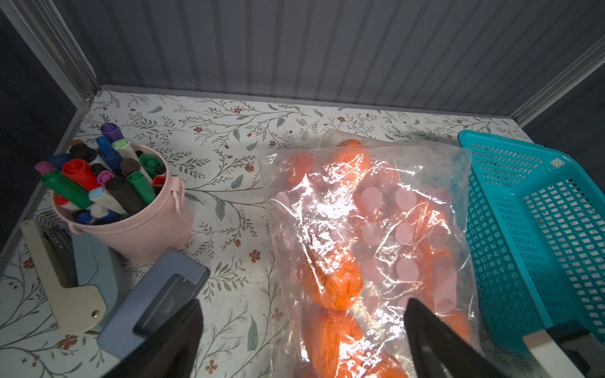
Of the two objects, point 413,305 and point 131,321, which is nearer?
point 413,305

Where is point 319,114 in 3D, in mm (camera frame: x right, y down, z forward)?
(39, -164, 501)

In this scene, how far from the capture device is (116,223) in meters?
0.187

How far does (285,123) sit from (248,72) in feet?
0.452

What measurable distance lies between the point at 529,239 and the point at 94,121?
2.793 feet

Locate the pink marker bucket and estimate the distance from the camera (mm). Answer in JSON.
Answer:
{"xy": [137, 230], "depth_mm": 210}

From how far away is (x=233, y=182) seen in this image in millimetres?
364

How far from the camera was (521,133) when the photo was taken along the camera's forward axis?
0.646m

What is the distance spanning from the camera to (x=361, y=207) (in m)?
0.231

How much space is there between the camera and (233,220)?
331mm

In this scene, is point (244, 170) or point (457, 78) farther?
point (457, 78)

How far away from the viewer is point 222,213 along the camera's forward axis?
0.333 m

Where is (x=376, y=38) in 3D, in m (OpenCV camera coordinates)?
(0.158, -0.301, 0.454)

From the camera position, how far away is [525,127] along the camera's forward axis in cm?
71.5

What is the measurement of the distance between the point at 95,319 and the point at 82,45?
1.463 feet

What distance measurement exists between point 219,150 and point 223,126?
2.31 inches

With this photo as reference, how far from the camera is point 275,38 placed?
1.394 feet

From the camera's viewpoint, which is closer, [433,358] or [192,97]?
[433,358]
